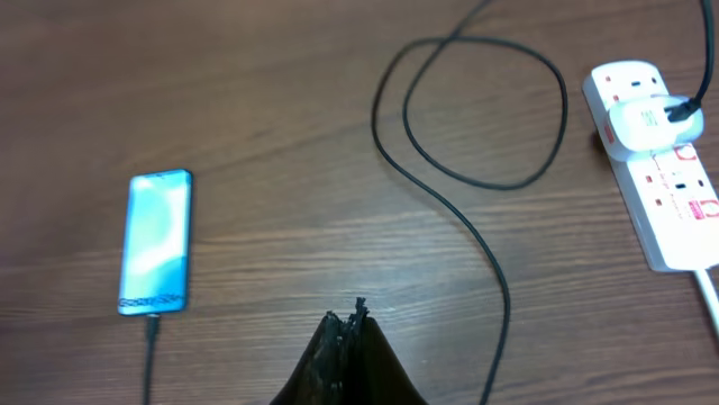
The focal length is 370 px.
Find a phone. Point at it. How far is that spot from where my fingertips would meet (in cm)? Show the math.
Where the fingertips would meet: pixel (355, 335), depth ≈ 9.5 cm
Phone: pixel (153, 277), depth ≈ 38.6 cm
Forward = object depth - fingertip depth = 38.6 - 9.5 = 29.1 cm
Right of the fingertips ≈ -21.6 cm
Down from the fingertips ≈ 4.6 cm
Straight-line distance = √(forward² + right² + down²) = √(29.1² + (-21.6)² + 4.6²) = 36.5 cm
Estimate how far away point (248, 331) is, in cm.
36.3
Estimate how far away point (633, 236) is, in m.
0.338
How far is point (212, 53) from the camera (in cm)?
47.7
